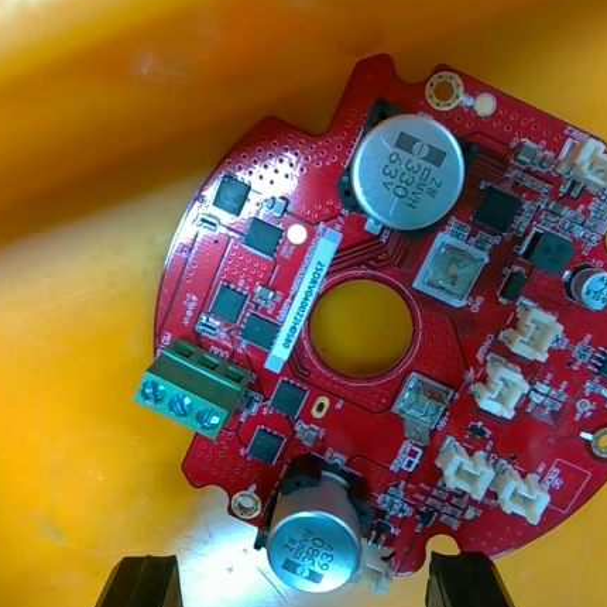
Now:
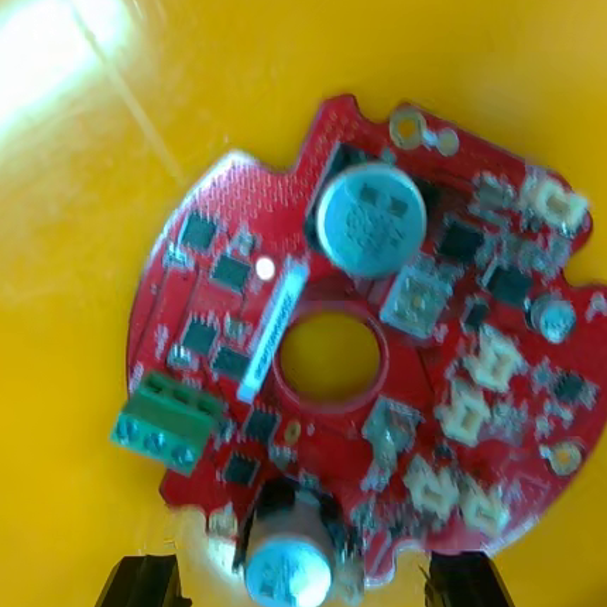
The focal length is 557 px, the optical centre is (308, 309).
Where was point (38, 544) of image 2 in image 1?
out of view
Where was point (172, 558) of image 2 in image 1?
on the gripper
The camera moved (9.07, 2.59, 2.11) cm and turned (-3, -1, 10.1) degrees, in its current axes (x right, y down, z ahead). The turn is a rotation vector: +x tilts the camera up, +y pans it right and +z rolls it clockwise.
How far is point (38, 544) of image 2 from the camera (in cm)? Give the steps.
In image 1: out of view, so can't triangulate
Depth by eye ~ 11.8 cm
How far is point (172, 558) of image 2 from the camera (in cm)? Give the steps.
In image 1: it moves with the camera, so can't triangulate
Depth by eye ~ 9.8 cm
